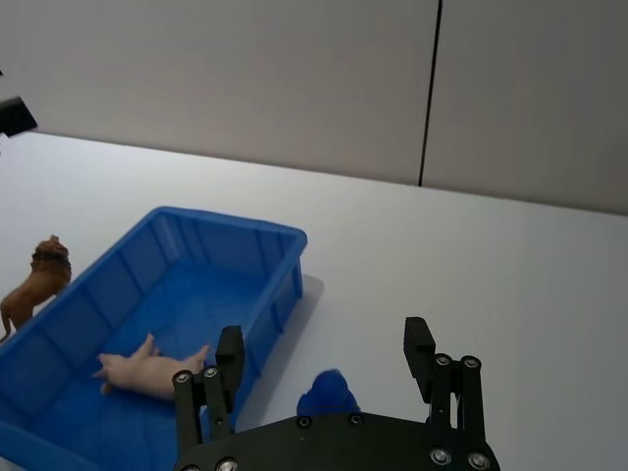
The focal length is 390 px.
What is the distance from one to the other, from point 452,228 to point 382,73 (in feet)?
0.691

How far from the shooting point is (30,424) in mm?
303

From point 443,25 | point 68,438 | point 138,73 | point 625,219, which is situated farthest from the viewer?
point 138,73

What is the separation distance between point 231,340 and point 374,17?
42.1cm

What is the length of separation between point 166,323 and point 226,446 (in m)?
0.298

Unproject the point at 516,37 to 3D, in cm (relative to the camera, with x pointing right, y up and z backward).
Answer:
(21.5, 20.8, -40.2)

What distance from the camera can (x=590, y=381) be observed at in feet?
1.018

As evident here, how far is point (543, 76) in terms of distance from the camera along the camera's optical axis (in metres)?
0.414

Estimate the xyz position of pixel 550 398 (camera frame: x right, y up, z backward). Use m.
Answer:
(0.188, -0.128, -0.302)

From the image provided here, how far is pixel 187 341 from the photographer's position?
36.1cm

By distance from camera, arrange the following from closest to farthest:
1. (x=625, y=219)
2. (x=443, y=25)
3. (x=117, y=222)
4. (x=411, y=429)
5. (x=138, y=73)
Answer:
(x=411, y=429)
(x=443, y=25)
(x=625, y=219)
(x=117, y=222)
(x=138, y=73)

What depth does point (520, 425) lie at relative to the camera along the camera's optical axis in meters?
0.287

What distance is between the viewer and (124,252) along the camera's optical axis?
37.3 cm

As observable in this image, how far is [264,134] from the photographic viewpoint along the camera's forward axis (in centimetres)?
60.2

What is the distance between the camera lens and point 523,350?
336 millimetres

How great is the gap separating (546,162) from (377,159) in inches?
8.33

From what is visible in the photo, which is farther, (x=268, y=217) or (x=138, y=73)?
(x=138, y=73)

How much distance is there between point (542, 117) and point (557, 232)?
134 mm

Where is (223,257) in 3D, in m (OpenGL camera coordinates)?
(-0.097, -0.023, -0.421)

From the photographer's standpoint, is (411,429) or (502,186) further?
(502,186)

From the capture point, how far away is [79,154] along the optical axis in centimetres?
68.4

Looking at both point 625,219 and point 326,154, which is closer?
point 625,219

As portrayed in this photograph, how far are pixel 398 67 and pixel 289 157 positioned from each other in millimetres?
217
